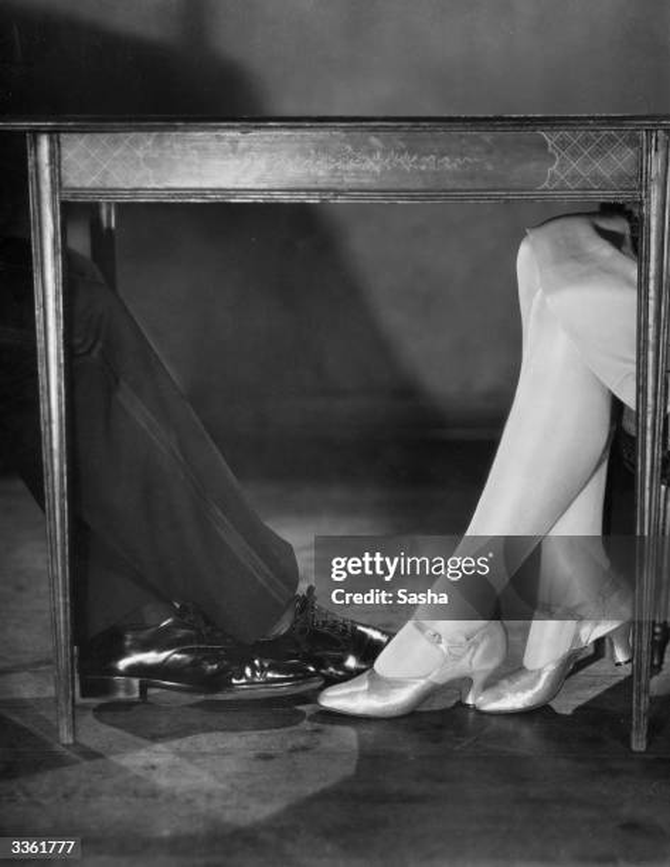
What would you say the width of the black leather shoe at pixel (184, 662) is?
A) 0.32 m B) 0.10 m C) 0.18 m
B
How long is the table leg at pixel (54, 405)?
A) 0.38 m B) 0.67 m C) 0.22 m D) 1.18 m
B
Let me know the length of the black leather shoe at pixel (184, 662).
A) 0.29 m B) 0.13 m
A
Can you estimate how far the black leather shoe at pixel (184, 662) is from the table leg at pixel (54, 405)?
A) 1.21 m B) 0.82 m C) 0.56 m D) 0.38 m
D
